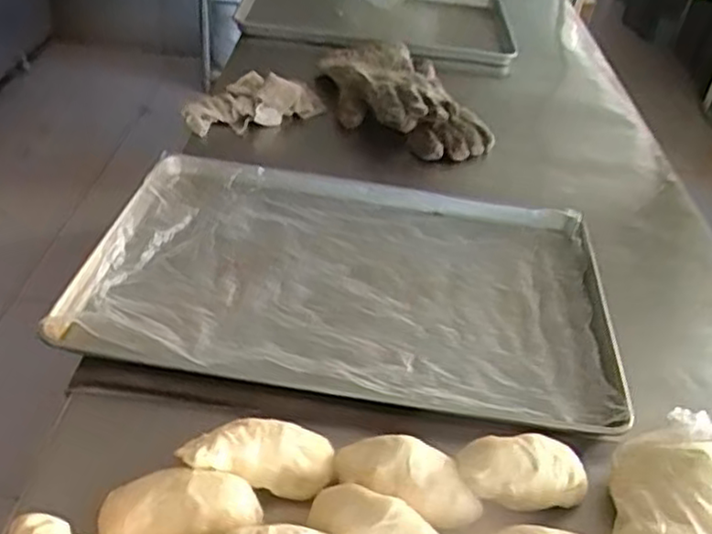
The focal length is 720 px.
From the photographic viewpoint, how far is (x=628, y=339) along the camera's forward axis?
2.766 feet

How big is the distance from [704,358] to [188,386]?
0.58 meters

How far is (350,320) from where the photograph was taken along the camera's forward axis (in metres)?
0.82

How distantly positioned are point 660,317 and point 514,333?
0.19 metres

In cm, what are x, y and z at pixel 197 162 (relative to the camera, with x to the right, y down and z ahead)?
(-22.8, -15.0, 103.5)

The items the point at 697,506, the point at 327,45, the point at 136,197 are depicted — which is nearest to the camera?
the point at 697,506

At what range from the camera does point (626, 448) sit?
26.70 inches

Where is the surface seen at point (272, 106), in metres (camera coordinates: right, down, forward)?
(-0.141, -0.271, 1.216)

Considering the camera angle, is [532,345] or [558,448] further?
[532,345]

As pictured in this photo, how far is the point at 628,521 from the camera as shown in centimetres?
59.7

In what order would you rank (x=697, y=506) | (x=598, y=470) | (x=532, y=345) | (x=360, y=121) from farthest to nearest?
(x=360, y=121), (x=532, y=345), (x=598, y=470), (x=697, y=506)

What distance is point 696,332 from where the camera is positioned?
0.86 m

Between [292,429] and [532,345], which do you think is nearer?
[292,429]

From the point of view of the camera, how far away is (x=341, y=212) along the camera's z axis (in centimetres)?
99.8

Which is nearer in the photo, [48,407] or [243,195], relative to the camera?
[243,195]

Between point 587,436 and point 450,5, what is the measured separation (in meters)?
1.31

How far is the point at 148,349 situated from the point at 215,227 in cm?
26.4

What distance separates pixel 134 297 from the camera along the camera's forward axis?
0.81 m

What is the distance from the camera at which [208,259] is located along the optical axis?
2.883ft

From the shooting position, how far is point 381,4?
1.75m

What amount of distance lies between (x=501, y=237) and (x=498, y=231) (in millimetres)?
14

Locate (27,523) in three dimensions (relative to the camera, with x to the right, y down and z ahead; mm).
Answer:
(-245, 192, 538)

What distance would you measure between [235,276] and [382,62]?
25.23 inches
